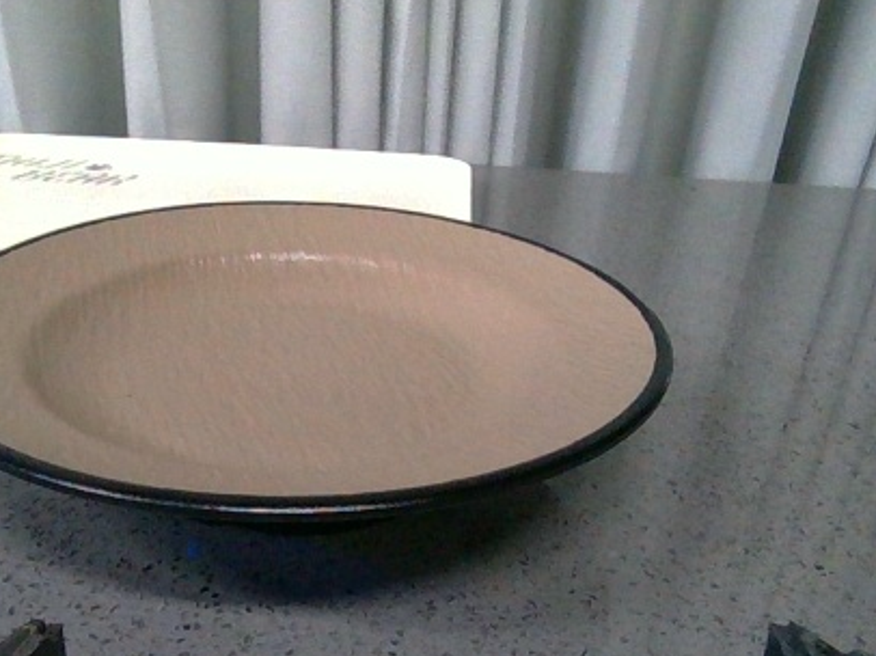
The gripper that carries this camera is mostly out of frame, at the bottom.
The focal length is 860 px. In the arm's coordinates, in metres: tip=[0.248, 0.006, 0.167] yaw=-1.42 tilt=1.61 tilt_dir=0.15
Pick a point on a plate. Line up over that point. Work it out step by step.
Plate: at (285, 348)
Going straight down, the gripper lands: below the image
Offset right in the image ≈ -0.023 m
Offset up in the image ≈ 0.209 m
Image right, in the arm's axes = (cos(yaw), sin(yaw)) = (cos(-1.42), sin(-1.42)) = (0.150, -0.989)
Image up, in the arm's axes = (-sin(yaw), cos(yaw)) = (0.989, 0.150)
Move = offset right × image right + offset up × image up = -0.023 × (0.150, -0.989) + 0.209 × (0.989, 0.150) = (0.203, 0.054) m
Goal = tip + move = (0.248, 0.006) + (0.203, 0.054) = (0.451, 0.060) m
Distance to move = √(0.203² + 0.054²) = 0.210 m
Lined up before moving (within 0.02 m)? 0.210 ≥ 0.02, so no
